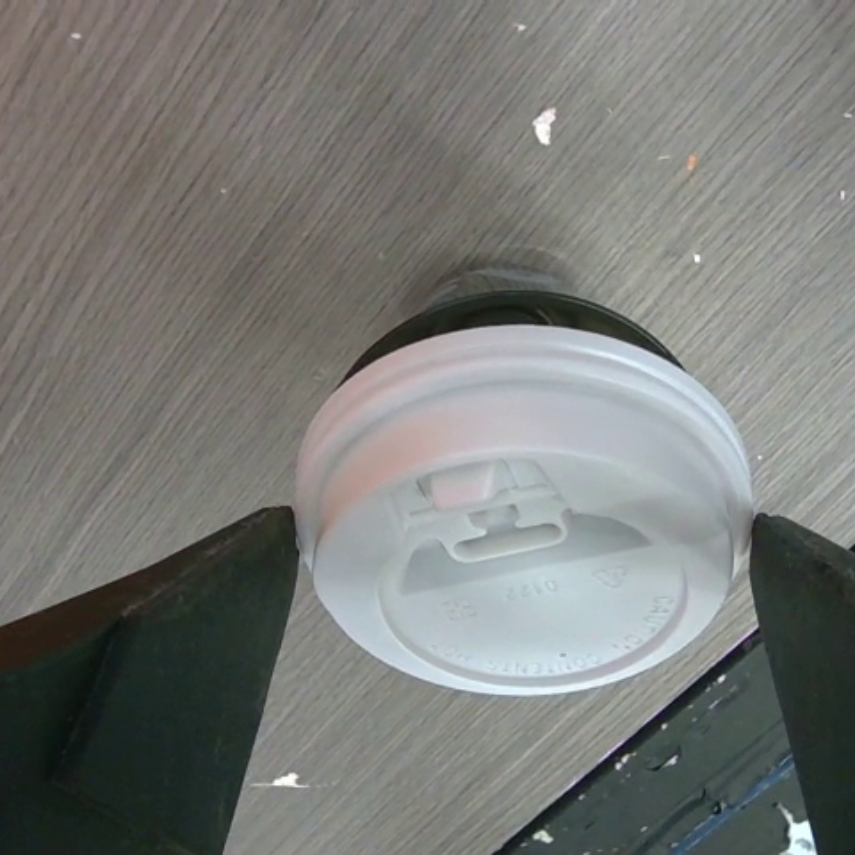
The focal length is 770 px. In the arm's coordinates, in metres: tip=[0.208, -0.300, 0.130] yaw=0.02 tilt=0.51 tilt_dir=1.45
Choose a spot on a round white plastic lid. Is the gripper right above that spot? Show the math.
Round white plastic lid: at (526, 506)
Going straight down, the gripper lands at: (521, 524)
Error right in the image ≈ 0.000 m
Error up in the image ≈ 0.013 m
Image right, in the arm's axes = (cos(yaw), sin(yaw)) = (cos(0.02), sin(0.02)) = (1.000, 0.020)
Image up, in the arm's axes = (-sin(yaw), cos(yaw)) = (-0.020, 1.000)
Move = error right × image right + error up × image up = 0.000 × (1.000, 0.020) + 0.013 × (-0.020, 1.000) = (0.000, 0.013) m
Target = tip + move = (0.208, -0.300) + (0.000, 0.013) = (0.208, -0.287) m
Length of the move = √(0.000² + 0.013²) = 0.013 m
Lined up (within 0.02 m)? 0.013 < 0.02, so yes
